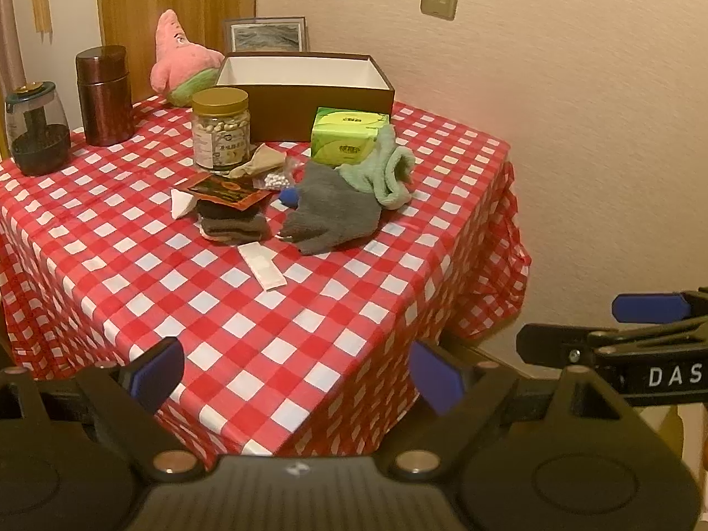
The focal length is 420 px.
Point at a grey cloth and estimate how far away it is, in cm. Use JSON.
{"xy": [334, 213], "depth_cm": 56.8}
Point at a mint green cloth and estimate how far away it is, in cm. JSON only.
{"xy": [383, 173], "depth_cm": 58.1}
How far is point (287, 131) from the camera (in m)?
0.782
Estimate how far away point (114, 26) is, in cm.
79.3
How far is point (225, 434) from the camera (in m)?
0.352
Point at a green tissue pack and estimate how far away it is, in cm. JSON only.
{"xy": [343, 135], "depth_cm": 67.0}
